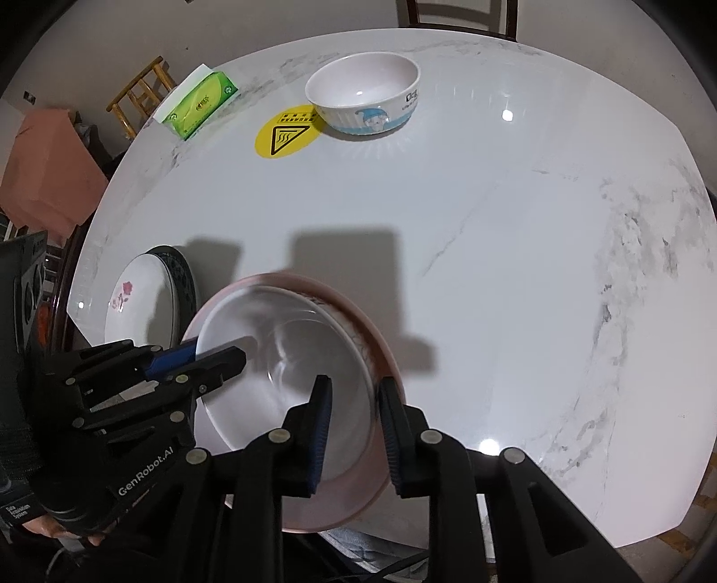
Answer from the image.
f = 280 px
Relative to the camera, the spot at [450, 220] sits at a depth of 8.2 in.
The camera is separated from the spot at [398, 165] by 9.1 in.
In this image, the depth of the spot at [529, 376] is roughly 6.8 in.
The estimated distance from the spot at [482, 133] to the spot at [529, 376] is 9.2 in.
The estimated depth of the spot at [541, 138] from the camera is 7.8 in.
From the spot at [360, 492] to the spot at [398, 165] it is 10.1 in.
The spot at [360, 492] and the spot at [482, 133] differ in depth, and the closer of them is the spot at [360, 492].
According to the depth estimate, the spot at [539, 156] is 7.7 in from the camera.
